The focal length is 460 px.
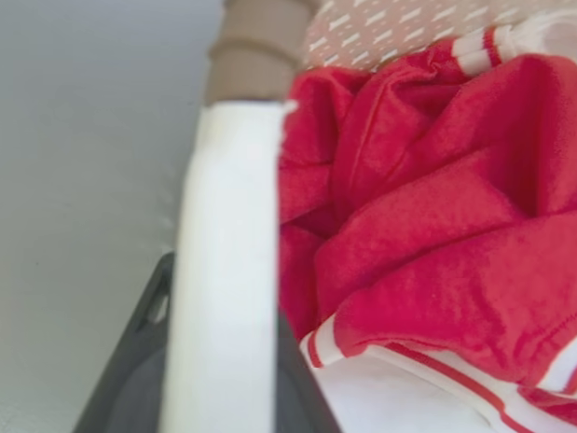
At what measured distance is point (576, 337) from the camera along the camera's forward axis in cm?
13.4

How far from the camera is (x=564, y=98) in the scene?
15.0 cm

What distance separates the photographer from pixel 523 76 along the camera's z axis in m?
0.162

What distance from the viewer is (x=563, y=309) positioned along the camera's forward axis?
133mm
